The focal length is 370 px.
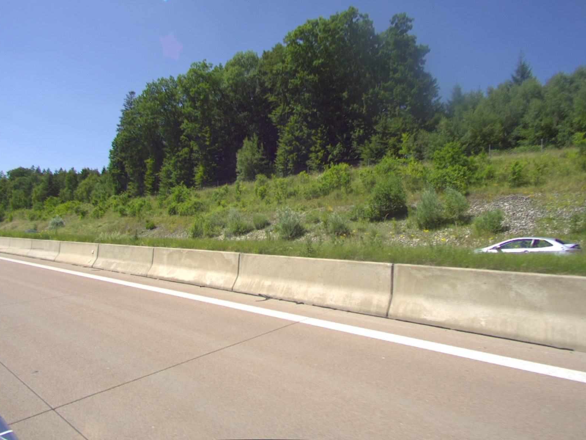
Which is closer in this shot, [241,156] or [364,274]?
[364,274]

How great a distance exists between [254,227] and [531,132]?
3776 centimetres

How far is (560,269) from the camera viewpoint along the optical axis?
4.95 m

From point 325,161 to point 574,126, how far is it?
3283 cm

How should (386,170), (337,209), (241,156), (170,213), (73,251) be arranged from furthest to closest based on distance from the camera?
(241,156), (170,213), (386,170), (337,209), (73,251)

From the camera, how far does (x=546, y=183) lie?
3251 cm

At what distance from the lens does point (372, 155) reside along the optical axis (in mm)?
56227

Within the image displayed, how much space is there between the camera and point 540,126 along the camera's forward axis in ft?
159

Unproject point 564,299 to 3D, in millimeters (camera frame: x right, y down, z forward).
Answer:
(3247, 922, 4663)

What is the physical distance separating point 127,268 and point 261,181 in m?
46.9

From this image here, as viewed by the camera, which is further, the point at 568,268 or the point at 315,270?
the point at 315,270

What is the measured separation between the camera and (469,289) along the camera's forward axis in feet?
17.3

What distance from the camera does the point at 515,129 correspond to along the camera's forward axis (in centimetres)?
5263

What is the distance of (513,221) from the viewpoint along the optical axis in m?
28.4

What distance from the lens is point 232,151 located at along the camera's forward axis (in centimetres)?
7778

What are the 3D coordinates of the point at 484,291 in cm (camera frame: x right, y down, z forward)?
(258, 94, 517)

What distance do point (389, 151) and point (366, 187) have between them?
15.3 metres

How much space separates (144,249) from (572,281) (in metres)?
9.60

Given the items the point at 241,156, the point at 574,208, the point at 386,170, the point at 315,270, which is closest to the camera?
the point at 315,270

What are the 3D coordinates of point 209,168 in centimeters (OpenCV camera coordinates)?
(-1736, -1042, 7468)

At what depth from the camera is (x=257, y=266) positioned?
7.66 m

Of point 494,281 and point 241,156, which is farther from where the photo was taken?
point 241,156

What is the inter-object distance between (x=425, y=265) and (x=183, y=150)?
3051 inches
